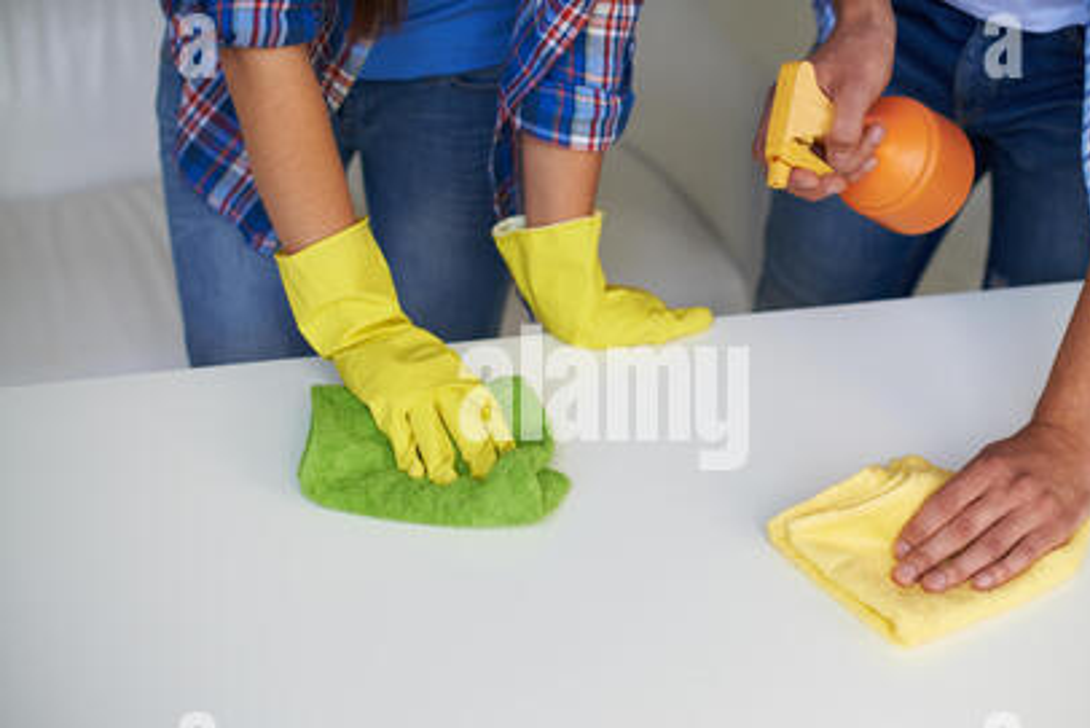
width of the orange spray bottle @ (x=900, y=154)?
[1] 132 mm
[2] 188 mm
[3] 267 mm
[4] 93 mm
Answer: [4]
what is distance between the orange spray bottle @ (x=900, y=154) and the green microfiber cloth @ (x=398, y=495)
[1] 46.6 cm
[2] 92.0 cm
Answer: [1]
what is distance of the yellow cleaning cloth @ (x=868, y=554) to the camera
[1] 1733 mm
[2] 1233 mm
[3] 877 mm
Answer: [2]
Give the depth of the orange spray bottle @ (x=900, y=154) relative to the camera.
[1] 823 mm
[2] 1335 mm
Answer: [2]
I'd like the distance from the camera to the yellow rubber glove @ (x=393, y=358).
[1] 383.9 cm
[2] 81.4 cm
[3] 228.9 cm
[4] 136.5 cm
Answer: [4]
